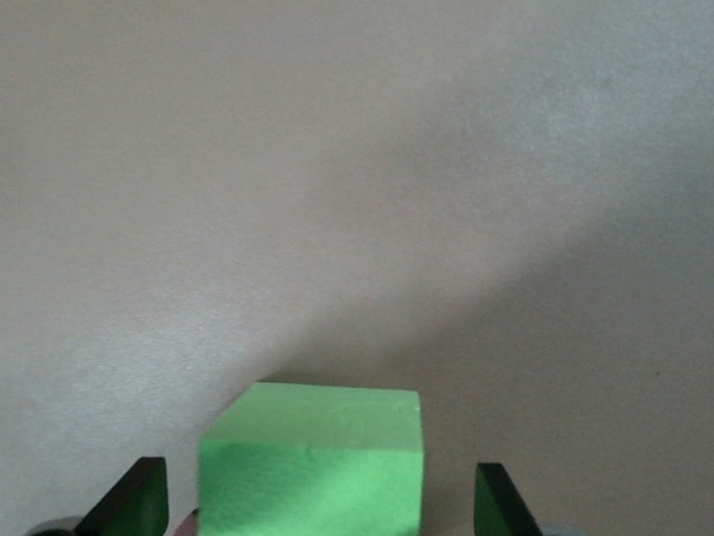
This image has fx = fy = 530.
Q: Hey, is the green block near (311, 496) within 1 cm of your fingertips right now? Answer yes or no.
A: no
